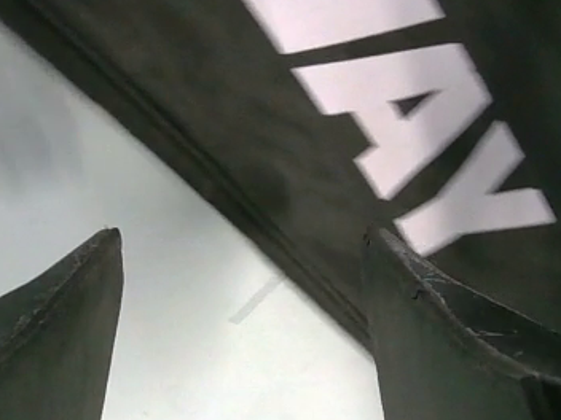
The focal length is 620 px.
- Is pixel x=142, y=11 in front of pixel x=333, y=411, as seen from the camera? (yes/no)
- Yes
- Is pixel x=59, y=37 less than 29 centimetres from the camera? (yes/no)
- Yes
- Find the distance between pixel x=443, y=303 and the camera.
- 10.3 centimetres
- how far is it pixel x=142, y=11 to pixel x=443, y=303
- 10.0 centimetres
